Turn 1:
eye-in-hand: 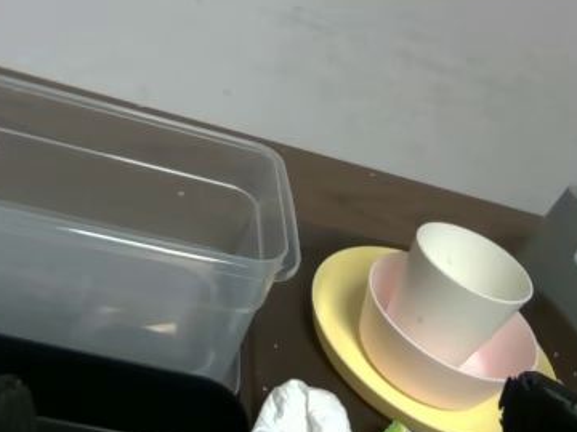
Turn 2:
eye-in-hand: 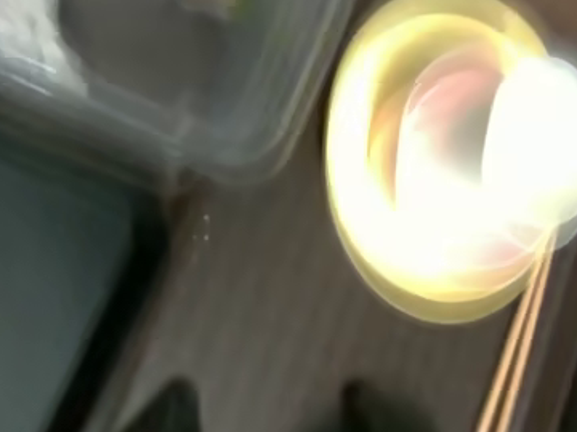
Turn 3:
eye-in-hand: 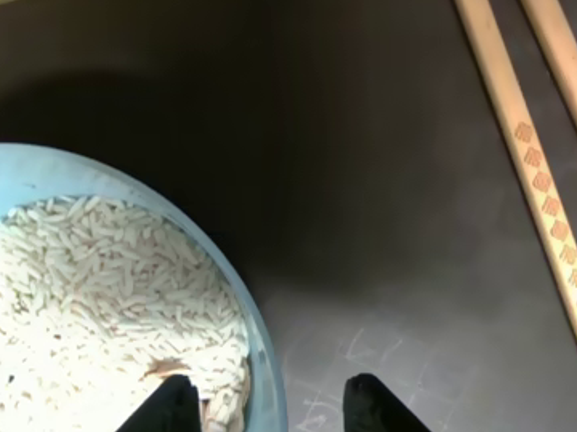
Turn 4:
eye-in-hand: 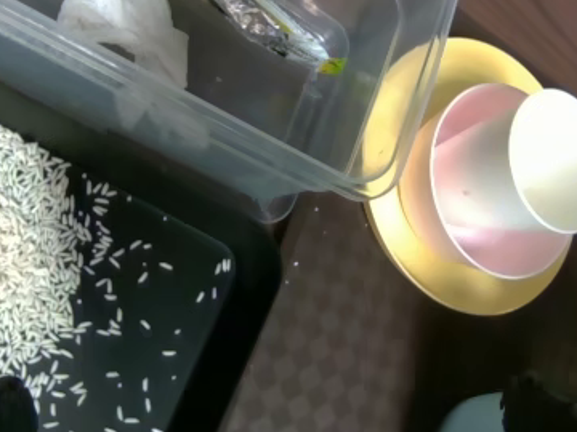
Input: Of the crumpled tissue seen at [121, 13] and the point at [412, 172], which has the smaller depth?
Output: crumpled tissue seen at [121, 13]
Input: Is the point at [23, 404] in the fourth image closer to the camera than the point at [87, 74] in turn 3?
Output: Yes
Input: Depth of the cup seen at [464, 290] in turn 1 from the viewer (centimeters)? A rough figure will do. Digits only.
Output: 30
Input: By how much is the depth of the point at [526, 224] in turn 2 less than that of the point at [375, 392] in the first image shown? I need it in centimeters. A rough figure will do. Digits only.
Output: 6
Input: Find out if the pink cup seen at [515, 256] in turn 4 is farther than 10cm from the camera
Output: Yes
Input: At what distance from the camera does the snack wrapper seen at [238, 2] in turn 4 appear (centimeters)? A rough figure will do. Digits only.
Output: 26
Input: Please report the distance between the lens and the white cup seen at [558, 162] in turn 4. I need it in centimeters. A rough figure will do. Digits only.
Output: 29
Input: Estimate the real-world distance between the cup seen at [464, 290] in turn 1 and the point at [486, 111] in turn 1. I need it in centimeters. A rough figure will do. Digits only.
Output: 38
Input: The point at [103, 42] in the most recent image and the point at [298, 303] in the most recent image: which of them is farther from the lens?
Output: point at [298, 303] in the most recent image
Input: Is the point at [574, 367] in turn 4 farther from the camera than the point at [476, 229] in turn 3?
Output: Yes
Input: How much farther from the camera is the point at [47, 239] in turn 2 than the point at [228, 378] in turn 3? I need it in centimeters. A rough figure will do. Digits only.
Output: 9
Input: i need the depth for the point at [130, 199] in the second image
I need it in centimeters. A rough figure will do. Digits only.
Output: 25
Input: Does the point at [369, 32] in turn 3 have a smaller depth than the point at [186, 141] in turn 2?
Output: Yes
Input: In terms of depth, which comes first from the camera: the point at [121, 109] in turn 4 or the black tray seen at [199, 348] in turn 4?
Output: point at [121, 109] in turn 4
